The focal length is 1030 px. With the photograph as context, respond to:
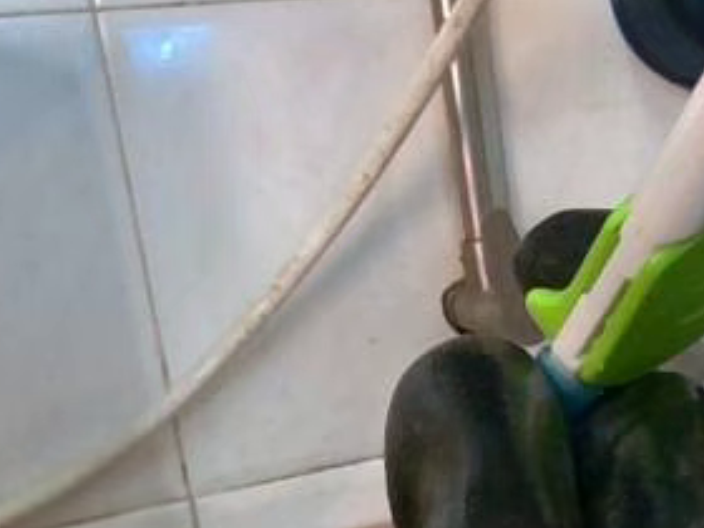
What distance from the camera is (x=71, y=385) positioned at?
1.605ft

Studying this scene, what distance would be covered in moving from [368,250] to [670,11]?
0.650 ft

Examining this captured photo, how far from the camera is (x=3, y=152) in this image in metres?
0.48

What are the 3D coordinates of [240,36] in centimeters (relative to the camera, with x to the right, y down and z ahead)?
(-5.1, -10.6, 50.7)

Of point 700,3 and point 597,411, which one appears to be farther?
point 700,3

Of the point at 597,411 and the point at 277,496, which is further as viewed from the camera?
the point at 277,496

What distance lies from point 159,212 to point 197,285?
0.04 m

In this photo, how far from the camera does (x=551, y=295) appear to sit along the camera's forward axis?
0.336 feet

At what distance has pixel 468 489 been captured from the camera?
0.08 m

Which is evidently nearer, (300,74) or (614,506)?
(614,506)

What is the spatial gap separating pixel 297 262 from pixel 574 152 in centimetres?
16.7

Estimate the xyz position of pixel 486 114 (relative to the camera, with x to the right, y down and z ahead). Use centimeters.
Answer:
(6.9, -7.6, 52.5)

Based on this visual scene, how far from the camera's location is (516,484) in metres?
0.07

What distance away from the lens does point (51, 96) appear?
48.7cm

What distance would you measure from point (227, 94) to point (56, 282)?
0.12m

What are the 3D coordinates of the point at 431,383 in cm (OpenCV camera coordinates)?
(0.8, 1.1, 9.6)

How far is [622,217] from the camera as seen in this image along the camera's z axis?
89 millimetres

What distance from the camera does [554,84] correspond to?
54.3 cm

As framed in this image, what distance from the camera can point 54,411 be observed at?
1.600ft

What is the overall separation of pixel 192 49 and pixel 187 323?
0.13m

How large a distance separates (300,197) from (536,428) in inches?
17.07
